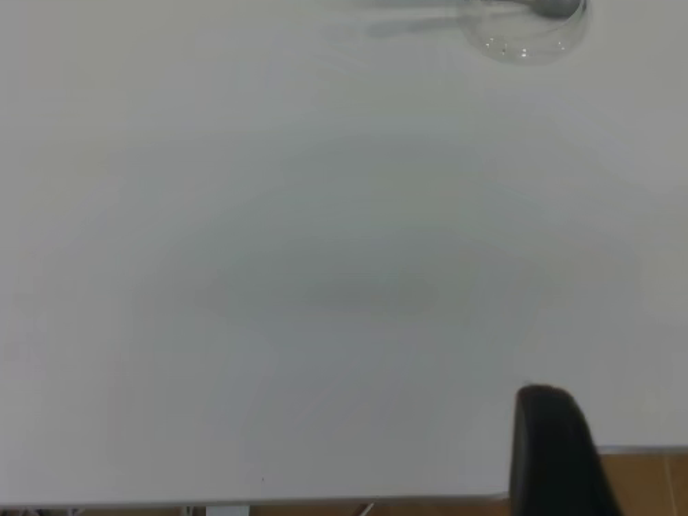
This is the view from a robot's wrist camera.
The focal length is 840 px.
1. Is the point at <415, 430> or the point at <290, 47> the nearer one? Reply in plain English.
The point at <415, 430> is closest.
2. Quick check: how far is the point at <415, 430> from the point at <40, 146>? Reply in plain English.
About 29.4 centimeters.
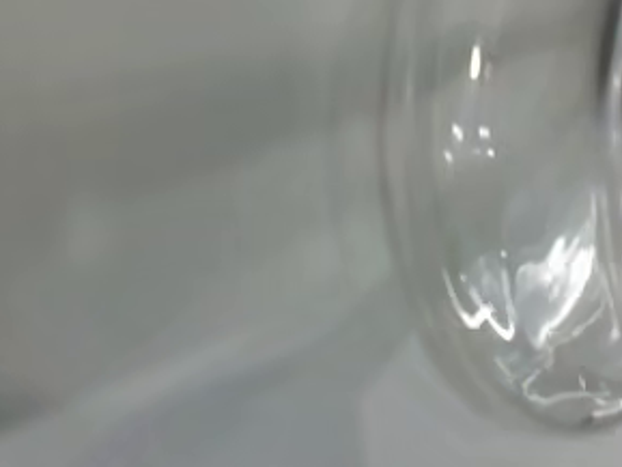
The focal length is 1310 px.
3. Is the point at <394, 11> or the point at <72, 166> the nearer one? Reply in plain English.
The point at <72, 166> is closest.
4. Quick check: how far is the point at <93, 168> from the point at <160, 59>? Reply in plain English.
About 1.4 centimeters.
